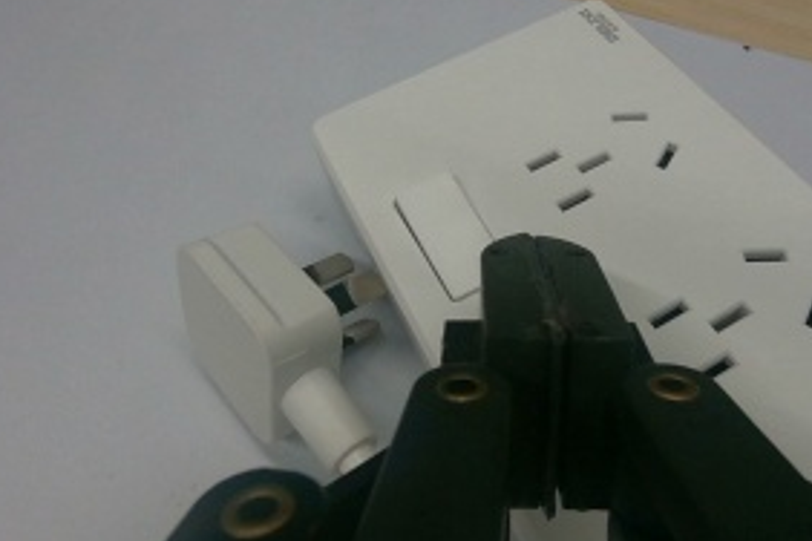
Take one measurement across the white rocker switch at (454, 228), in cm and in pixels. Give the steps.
Physical span: about 1.3 cm
Edge pixels: (422, 249), (475, 216)
Span in the image = sqrt((475 - 422)^2 + (249 - 216)^2) = 62 px
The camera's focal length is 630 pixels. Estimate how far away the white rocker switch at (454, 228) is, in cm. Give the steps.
Depth = focal length * physical span / span in the image = 630 * 1.3 / 62 = 13.2 cm
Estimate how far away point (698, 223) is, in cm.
12.5
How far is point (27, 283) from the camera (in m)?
0.164
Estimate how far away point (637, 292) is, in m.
0.117
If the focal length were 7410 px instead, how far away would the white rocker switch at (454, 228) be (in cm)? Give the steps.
Depth = focal length * physical span / span in the image = 7410 * 1.3 / 62 = 155.4 cm
